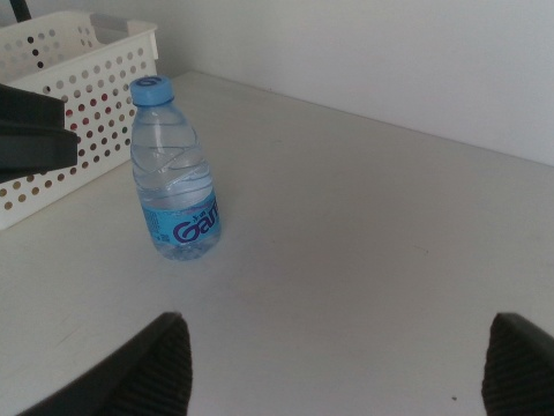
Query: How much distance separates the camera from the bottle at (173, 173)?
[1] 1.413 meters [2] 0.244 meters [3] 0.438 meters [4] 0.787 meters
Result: 3
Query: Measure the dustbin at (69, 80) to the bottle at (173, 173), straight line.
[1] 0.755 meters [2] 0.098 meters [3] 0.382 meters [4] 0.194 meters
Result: 4
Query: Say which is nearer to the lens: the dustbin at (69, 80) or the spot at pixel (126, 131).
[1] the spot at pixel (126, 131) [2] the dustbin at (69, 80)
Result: 2
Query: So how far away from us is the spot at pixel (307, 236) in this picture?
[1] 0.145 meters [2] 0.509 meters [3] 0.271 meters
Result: 2
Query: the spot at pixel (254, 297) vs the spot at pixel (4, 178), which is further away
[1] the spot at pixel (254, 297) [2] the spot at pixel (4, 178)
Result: 1
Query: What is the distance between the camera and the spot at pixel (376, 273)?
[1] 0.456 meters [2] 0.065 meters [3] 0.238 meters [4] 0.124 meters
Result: 1
